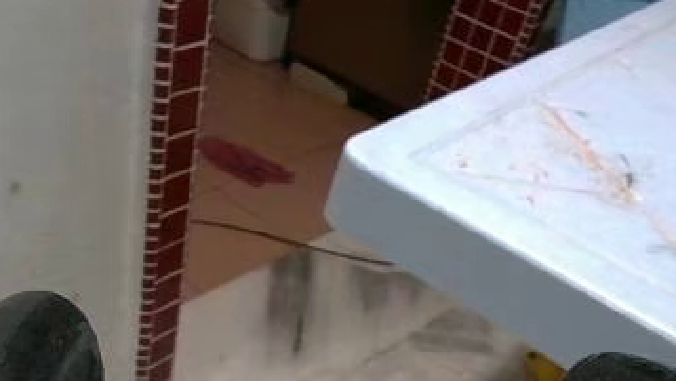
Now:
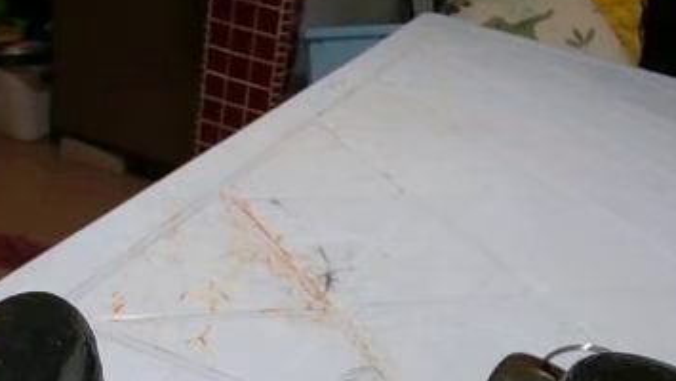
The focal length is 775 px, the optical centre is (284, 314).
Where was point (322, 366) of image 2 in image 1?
[628, 238]
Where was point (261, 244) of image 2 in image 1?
[571, 143]
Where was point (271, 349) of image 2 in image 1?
[585, 218]
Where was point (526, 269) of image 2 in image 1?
out of view
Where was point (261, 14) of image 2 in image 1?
out of view
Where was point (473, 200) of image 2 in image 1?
out of view
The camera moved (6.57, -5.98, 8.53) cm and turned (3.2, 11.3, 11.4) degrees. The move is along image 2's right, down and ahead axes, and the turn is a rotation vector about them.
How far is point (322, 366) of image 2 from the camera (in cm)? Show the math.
Same point in image 1: (628, 238)
Lens distortion: small
Corrected for the turn = (628, 238) rotated by (-3.2, -11.3, -11.4) degrees = (442, 237)
Parallax in y = 237 - 366 = -129 px
Pixels from centre = 237 - 314 = -77 px
Depth = (focal length × move down - pixels from centre × move ahead) / parallax = (775 × (-5.98) - (-77) × 8.53) / (-129) = (-4634.5 - (-656.81)) / (-129) = -3977.69 / (-129) = 30.8 cm
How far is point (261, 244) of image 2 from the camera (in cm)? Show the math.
Same point in image 1: (571, 143)
Lens distortion: small
Corrected for the turn = (571, 143) rotated by (-3.2, -11.3, -11.4) degrees = (373, 159)
Parallax in x = 373 - 261 = 112 px
Pixels from centre = 373 - 284 = 89 px
Depth = (focal length × move right - pixels from centre × move ahead) / parallax = (775 × 6.57 - 89 × 8.53) / 112 = (5091.75 - 759.17) / 112 = 4332.58 / 112 = 38.7 cm
